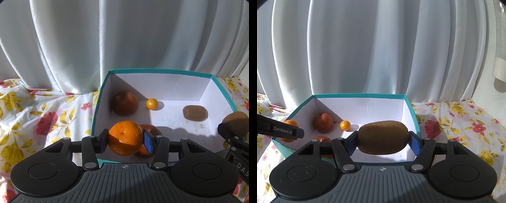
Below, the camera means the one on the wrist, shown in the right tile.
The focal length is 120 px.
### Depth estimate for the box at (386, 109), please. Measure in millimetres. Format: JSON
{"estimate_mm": 333}

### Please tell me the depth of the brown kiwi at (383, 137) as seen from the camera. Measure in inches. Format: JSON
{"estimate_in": 5}

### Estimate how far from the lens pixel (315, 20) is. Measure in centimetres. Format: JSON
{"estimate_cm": 23}

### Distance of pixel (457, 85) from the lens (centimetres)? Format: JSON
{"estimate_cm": 45}

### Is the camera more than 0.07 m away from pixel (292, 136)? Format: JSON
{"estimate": true}

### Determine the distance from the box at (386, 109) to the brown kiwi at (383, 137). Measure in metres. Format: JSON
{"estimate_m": 0.22}

